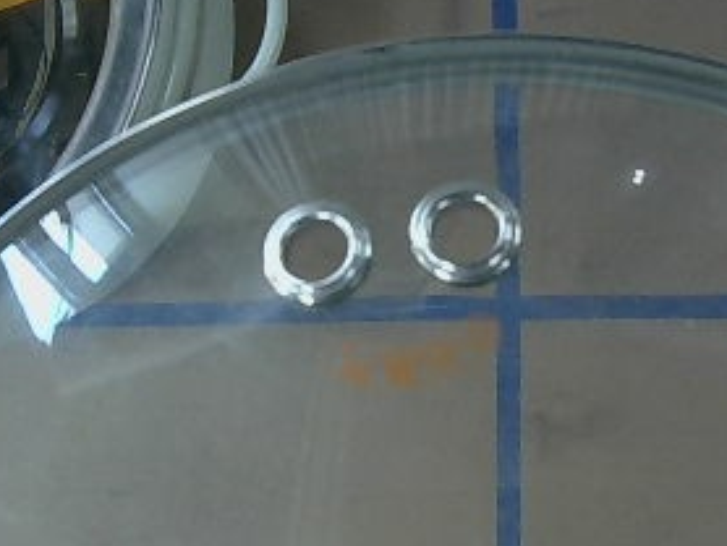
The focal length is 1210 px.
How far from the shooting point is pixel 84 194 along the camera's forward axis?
8.41 inches

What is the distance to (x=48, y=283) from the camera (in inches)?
8.63

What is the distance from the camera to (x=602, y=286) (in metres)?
0.49

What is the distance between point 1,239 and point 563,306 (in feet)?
1.04

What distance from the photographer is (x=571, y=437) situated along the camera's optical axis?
0.50 metres

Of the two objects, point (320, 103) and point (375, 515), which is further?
point (375, 515)

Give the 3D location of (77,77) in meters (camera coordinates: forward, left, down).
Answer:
(0.462, 0.107, -0.073)

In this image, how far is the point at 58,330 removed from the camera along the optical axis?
225mm

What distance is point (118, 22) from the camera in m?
0.38

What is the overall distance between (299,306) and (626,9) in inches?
11.35

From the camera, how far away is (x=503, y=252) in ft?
0.85

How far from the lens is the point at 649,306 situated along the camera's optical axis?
489 millimetres

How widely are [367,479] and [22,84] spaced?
205 mm

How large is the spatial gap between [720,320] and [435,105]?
0.30 metres

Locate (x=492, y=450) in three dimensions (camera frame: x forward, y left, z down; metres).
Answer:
(0.499, -0.054, 0.074)

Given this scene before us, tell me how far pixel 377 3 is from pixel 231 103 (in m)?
0.30

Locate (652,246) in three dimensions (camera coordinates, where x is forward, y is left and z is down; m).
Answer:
(0.481, -0.115, -0.010)

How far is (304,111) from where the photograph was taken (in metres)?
0.21
